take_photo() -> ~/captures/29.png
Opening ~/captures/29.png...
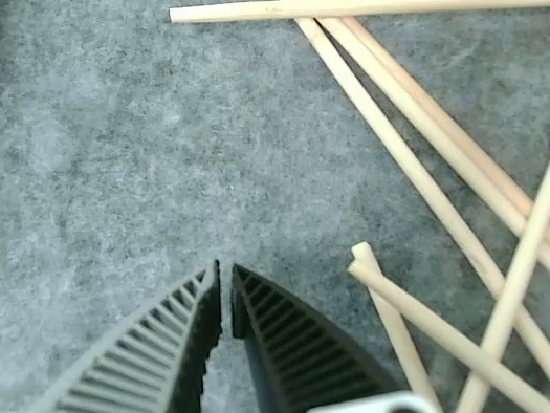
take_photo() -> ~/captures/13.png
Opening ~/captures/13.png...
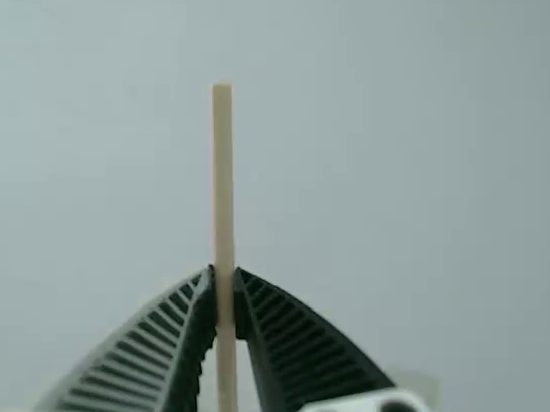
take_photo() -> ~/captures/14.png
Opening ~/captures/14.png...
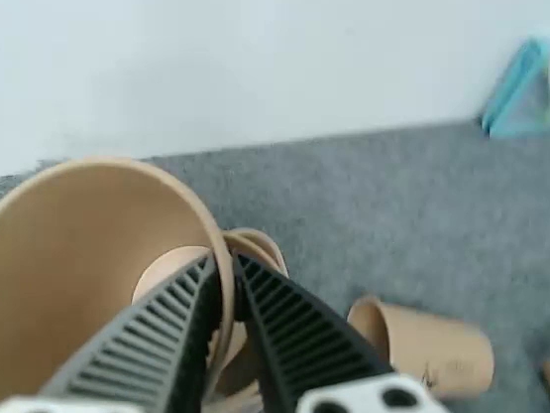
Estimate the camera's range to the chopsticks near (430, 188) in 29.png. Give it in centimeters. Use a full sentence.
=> Relative to the camera, the chopsticks near (430, 188) in 29.png sits at a depth of 14.5 cm.
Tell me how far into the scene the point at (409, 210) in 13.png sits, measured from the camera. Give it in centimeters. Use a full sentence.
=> From the lens, the point at (409, 210) in 13.png is about 39.5 cm away.
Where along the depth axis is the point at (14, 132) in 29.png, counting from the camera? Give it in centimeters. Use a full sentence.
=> Looking through the camera, the point at (14, 132) in 29.png is about 16.4 cm away.
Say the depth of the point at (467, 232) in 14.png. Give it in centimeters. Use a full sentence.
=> The depth of the point at (467, 232) in 14.png is 40.3 cm.
